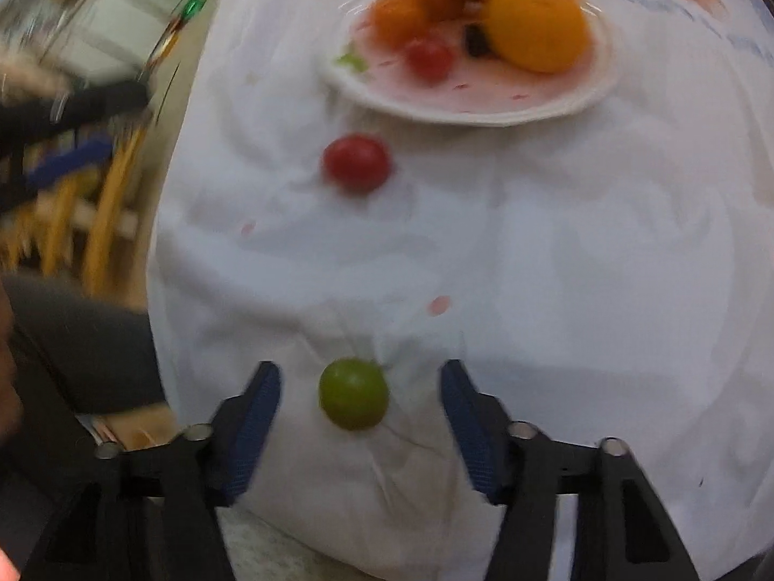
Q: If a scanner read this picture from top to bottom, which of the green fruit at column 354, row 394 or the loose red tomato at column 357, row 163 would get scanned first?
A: the loose red tomato
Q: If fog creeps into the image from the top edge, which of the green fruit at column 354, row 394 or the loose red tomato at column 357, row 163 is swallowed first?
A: the loose red tomato
